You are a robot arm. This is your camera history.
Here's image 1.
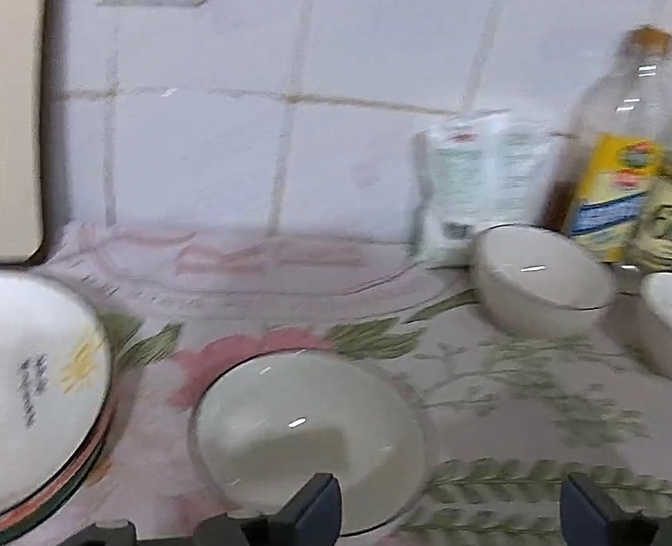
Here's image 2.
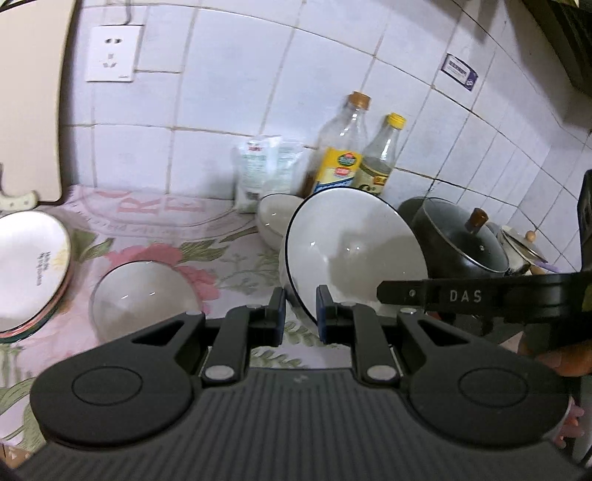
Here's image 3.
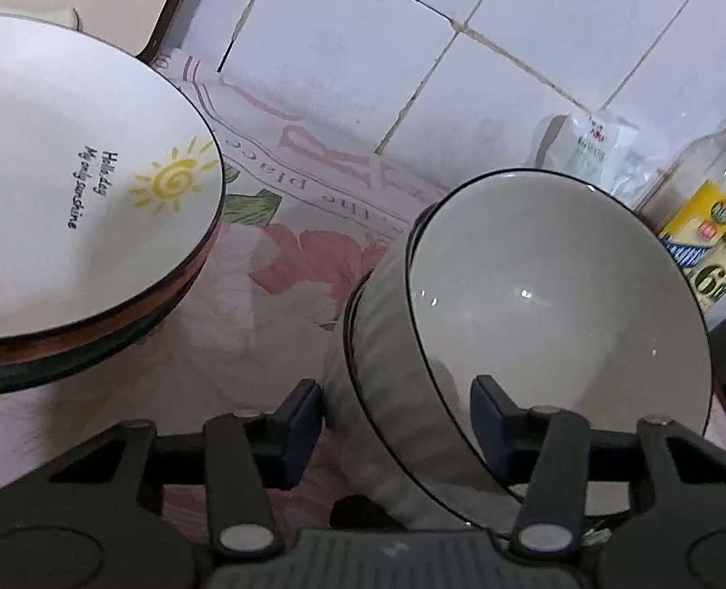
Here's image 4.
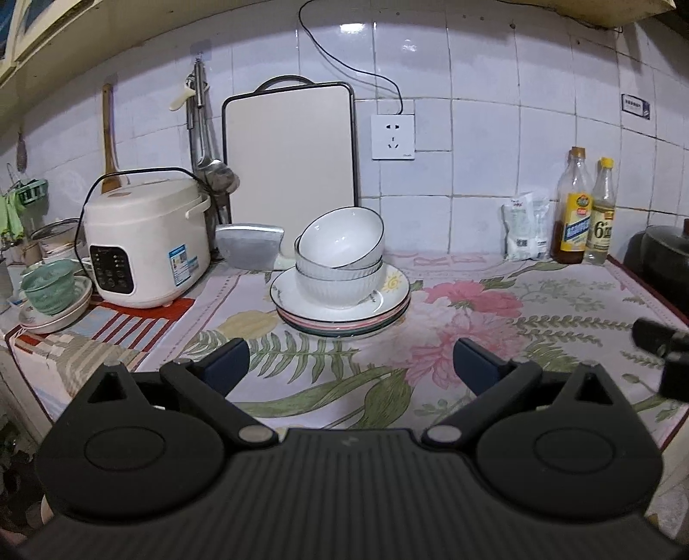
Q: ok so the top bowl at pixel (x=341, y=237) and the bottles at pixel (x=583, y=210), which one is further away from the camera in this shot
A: The bottles.
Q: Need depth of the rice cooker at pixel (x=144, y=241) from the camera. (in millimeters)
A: Approximately 464 mm.
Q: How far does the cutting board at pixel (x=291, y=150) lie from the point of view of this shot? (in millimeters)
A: Approximately 616 mm.
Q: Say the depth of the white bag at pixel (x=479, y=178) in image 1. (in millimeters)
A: Approximately 520 mm.
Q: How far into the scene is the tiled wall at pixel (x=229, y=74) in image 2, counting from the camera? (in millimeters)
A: Approximately 382 mm.
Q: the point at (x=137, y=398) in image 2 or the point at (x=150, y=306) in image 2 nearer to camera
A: The point at (x=137, y=398) in image 2.
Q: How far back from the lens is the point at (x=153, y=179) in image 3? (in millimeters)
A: Approximately 206 mm.
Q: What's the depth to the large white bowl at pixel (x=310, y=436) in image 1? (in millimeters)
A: Approximately 337 mm.
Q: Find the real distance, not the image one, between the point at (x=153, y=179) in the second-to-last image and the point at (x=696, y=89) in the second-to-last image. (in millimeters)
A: Approximately 471 mm.
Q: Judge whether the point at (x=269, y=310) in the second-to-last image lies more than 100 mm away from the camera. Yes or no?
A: Yes.
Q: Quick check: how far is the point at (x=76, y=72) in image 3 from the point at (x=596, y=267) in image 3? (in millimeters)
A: Approximately 263 mm.
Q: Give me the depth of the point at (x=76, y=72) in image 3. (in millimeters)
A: Approximately 214 mm.
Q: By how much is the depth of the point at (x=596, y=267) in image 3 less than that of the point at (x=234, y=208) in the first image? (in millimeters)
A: 363 mm.
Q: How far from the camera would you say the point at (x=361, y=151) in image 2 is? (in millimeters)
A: Approximately 483 mm.
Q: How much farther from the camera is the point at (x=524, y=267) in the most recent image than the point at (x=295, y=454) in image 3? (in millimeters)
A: 502 mm.
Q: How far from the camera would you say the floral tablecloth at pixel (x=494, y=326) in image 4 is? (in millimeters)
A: Approximately 437 mm.
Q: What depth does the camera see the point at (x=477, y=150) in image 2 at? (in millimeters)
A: Approximately 629 mm.
